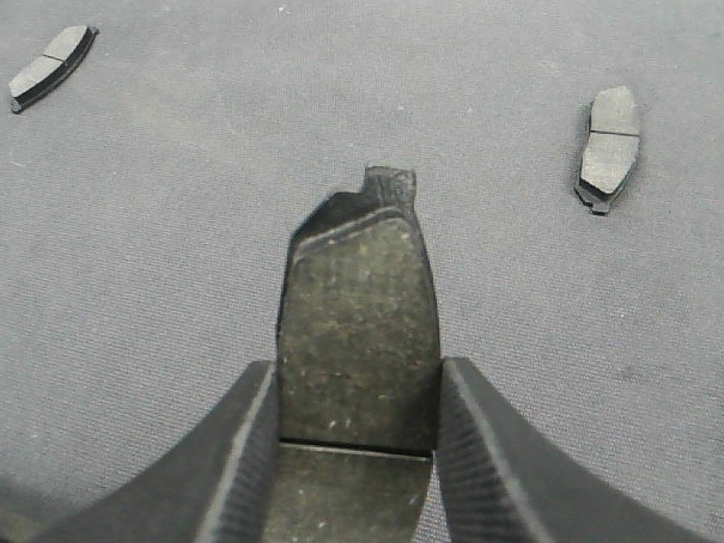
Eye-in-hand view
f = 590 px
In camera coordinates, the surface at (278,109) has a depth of 49 centimeters.
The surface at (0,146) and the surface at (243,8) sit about 25 centimeters from each other.
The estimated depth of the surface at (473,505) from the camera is 10 centimeters.
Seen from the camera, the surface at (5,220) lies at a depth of 47 centimeters.
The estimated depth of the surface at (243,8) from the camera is 56 centimeters.
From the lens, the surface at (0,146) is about 51 centimeters away.
